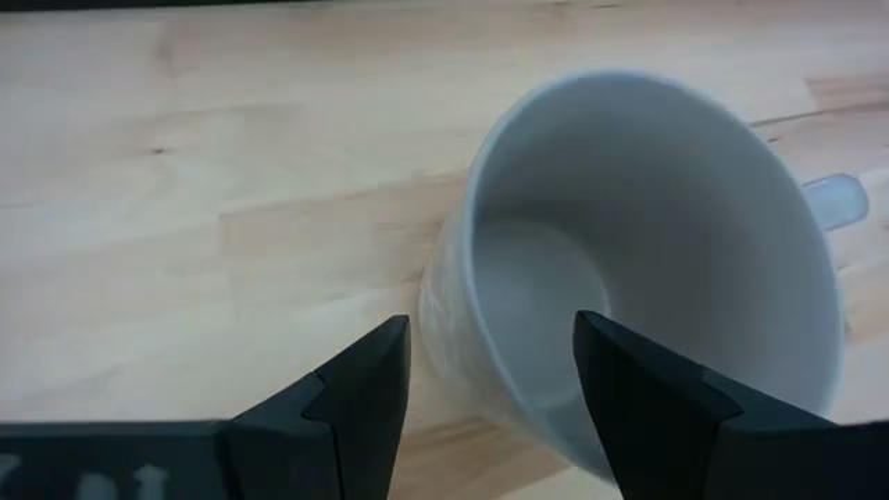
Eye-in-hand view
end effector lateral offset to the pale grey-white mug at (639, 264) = 2.6 inches right
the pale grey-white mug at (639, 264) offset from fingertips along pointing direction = 2.7 inches
